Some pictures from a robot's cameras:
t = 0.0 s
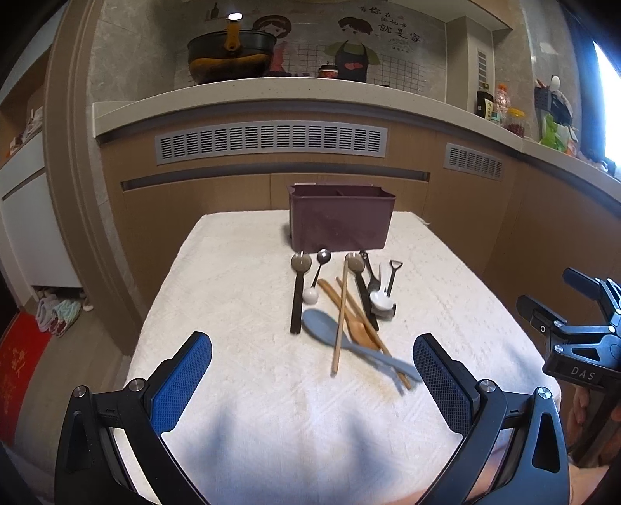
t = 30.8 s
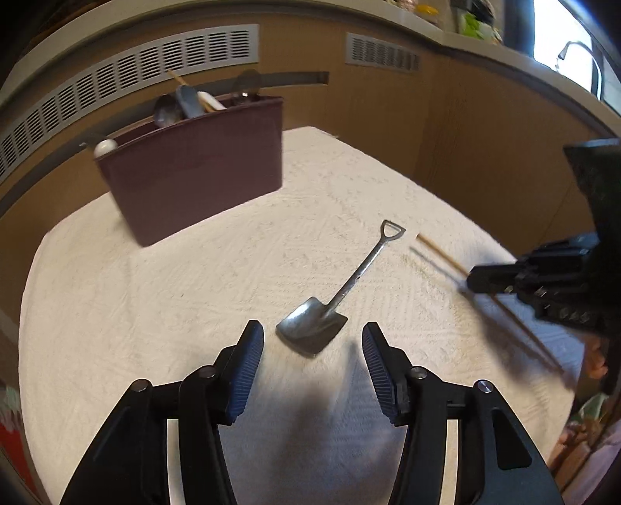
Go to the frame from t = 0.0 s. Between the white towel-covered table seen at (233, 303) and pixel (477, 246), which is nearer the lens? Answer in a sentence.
Of the white towel-covered table seen at (233, 303) and pixel (477, 246), the one nearer the lens is the white towel-covered table seen at (233, 303).
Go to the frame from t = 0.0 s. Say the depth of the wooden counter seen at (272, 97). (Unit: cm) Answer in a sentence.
The scene depth at the wooden counter seen at (272, 97) is 43.3 centimetres.
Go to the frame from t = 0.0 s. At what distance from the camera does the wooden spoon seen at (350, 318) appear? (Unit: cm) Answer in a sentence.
The range from the camera to the wooden spoon seen at (350, 318) is 28.7 centimetres.
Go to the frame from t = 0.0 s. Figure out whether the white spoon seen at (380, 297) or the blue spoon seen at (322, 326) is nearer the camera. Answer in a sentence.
Of the white spoon seen at (380, 297) and the blue spoon seen at (322, 326), the one nearer the lens is the blue spoon.
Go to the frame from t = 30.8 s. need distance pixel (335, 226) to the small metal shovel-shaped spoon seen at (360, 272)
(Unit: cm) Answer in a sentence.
The small metal shovel-shaped spoon seen at (360, 272) lies at a distance from pixel (335, 226) of about 5.6 centimetres.
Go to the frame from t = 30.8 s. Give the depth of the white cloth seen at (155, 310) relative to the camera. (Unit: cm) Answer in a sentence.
The image puts the white cloth seen at (155, 310) at a depth of 15.2 centimetres.
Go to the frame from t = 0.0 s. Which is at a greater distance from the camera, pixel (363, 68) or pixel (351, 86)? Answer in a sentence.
Of pixel (363, 68) and pixel (351, 86), the camera is farther from pixel (363, 68).
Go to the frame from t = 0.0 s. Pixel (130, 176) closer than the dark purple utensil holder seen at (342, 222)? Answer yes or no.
no
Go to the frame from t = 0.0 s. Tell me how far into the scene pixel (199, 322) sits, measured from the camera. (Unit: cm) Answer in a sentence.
Pixel (199, 322) appears at a camera distance of 27.5 centimetres.
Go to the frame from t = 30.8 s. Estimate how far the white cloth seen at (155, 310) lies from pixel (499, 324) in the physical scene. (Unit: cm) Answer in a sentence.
As the crow flies, pixel (499, 324) to the white cloth seen at (155, 310) is 27.5 centimetres.
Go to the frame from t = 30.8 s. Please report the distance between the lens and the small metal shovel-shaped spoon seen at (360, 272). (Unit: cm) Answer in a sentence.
The distance between the lens and the small metal shovel-shaped spoon seen at (360, 272) is 18.4 centimetres.
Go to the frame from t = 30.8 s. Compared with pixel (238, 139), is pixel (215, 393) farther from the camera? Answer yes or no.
no
